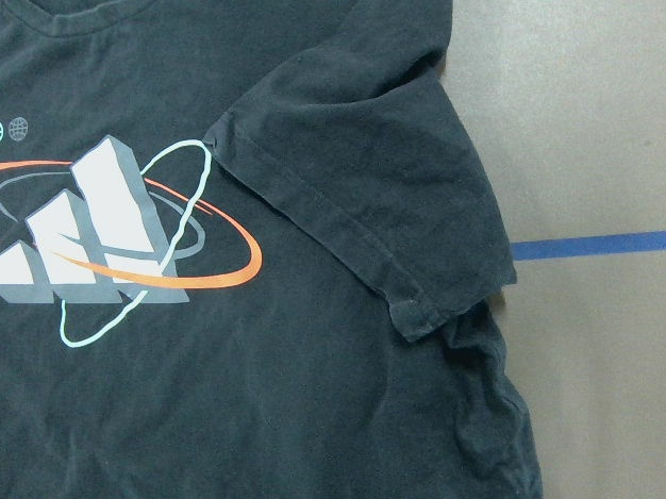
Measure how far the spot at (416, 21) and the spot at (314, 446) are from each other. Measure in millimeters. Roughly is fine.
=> The actual distance between the spot at (416, 21) and the spot at (314, 446) is close to 246 mm.
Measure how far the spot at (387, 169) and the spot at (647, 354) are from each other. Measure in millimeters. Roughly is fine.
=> The actual distance between the spot at (387, 169) and the spot at (647, 354) is close to 165 mm.
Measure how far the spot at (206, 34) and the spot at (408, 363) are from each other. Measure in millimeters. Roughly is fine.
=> The actual distance between the spot at (206, 34) and the spot at (408, 363) is close to 245 mm.
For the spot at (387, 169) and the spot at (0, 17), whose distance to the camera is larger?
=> In this photo, of the spot at (387, 169) and the spot at (0, 17), the more distant one is the spot at (0, 17).
